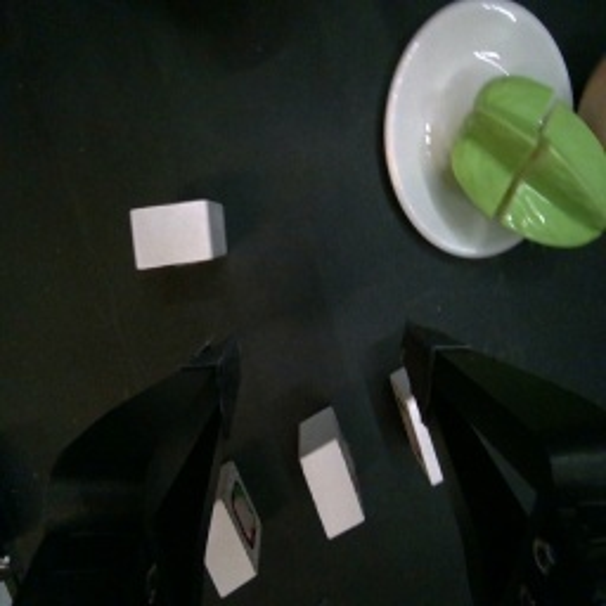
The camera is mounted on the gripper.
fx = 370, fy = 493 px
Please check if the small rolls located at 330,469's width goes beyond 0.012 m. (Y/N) Y.
